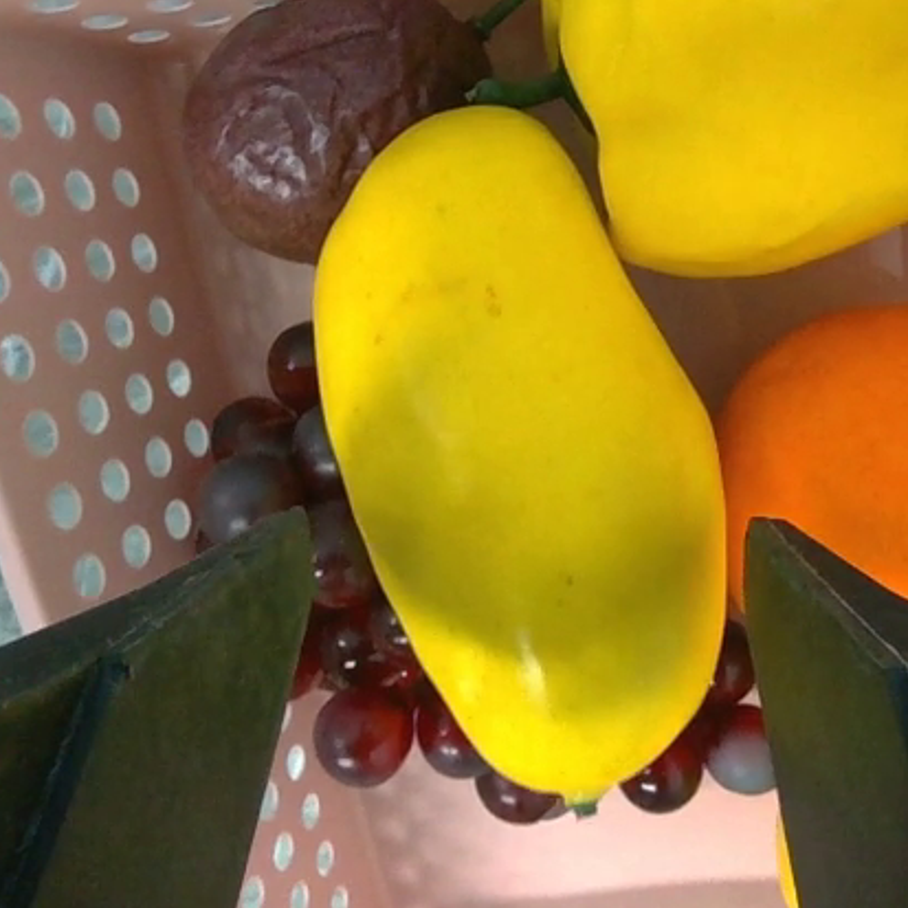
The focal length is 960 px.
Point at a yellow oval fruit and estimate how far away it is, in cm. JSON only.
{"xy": [517, 418], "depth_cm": 14.4}
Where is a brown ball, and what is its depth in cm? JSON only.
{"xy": [357, 58], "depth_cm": 17.5}
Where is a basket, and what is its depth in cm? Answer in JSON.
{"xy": [20, 12], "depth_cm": 17.2}
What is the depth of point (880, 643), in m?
0.090
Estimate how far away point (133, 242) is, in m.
0.214
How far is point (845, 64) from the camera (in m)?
0.152
